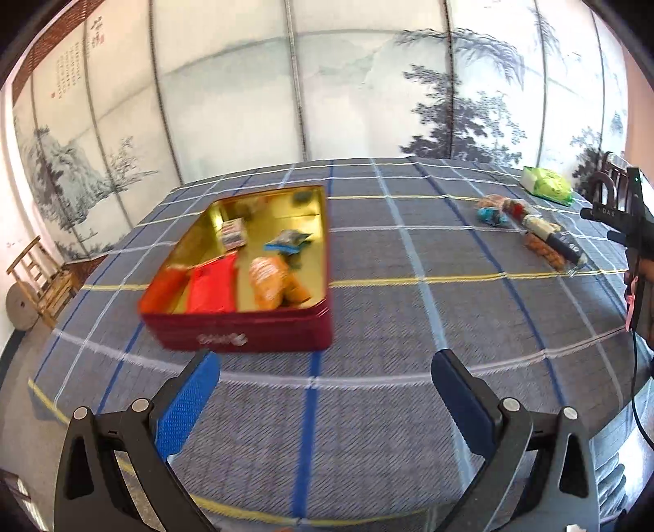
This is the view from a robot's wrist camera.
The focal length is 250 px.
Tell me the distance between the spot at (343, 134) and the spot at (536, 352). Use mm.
Around 782mm, point to point.
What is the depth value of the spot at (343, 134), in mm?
It's 719mm away.
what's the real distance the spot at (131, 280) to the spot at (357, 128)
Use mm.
Around 744mm, point to point.
